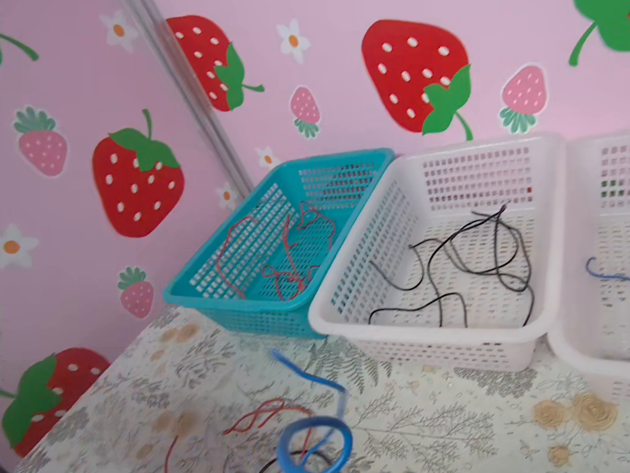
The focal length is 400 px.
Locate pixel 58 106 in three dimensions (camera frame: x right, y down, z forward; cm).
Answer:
(-39.6, -19.0, 76.0)

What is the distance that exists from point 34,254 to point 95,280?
0.09 metres

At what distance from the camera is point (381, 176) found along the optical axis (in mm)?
621

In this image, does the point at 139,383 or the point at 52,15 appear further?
the point at 52,15

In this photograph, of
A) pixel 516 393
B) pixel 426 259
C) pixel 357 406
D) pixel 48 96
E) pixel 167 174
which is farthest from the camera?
pixel 167 174

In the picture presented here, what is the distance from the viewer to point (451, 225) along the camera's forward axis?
61.9cm

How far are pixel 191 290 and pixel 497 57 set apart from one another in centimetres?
55.1

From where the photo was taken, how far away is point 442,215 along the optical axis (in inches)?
25.26

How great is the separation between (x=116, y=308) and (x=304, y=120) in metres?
0.48

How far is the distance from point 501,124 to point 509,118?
0.01 metres

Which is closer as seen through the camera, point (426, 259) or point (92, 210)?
point (426, 259)

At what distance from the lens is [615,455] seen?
11.56 inches

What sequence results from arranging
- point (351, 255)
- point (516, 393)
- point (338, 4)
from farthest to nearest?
point (338, 4) → point (351, 255) → point (516, 393)

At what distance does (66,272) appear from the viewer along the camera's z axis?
0.76 metres

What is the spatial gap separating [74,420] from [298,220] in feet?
1.52

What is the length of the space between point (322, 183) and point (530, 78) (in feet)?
1.32

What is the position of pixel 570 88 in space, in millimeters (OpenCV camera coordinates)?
(357, -195, 517)

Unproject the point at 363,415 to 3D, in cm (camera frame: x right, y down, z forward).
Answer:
(5.7, 19.2, 44.4)

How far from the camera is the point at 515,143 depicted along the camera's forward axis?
0.54m

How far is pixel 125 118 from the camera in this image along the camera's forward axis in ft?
2.75

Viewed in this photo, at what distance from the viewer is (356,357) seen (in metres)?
0.52

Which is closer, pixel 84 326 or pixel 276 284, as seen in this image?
pixel 276 284

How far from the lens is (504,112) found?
0.59m
